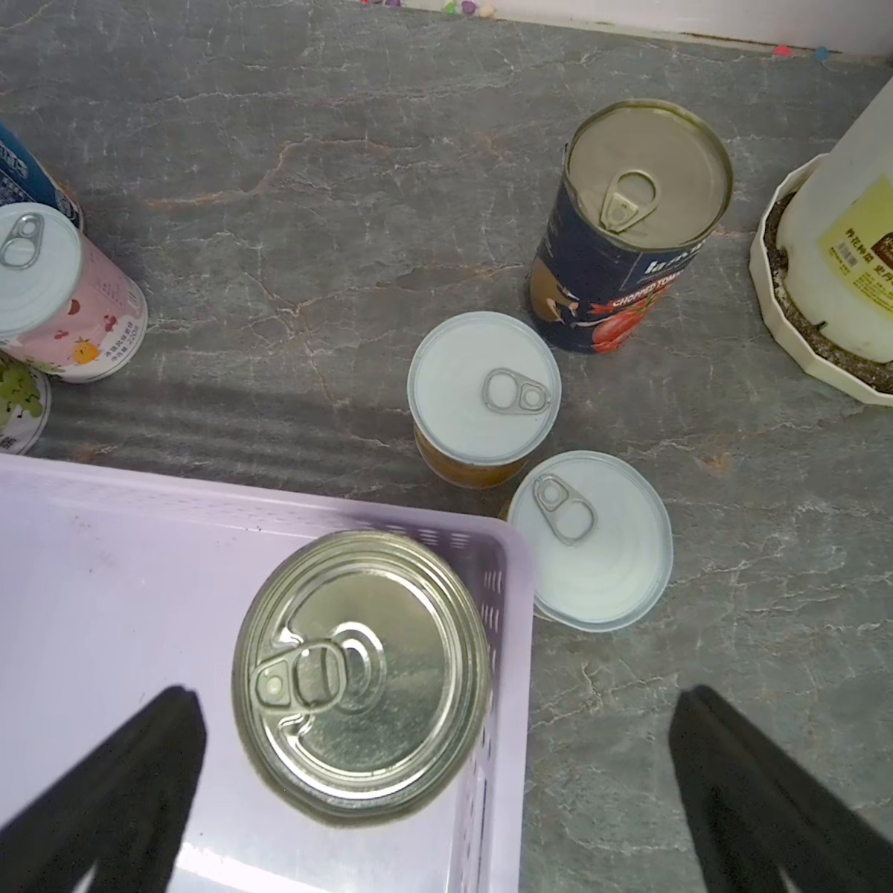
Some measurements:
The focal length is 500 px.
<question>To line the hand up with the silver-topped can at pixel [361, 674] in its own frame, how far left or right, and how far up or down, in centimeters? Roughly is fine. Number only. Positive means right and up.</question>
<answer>[-2, -5]</answer>
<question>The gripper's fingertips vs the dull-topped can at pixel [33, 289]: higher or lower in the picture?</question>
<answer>Lower.</answer>
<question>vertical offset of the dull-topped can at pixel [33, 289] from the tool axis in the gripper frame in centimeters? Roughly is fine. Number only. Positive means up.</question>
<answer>+4</answer>
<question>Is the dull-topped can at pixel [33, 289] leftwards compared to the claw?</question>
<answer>Yes.</answer>
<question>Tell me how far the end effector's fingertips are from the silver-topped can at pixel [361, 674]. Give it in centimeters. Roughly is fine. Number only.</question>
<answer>8</answer>
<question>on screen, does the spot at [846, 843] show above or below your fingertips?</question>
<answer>Below.</answer>
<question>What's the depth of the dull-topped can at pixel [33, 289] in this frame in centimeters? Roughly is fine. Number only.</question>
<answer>26</answer>
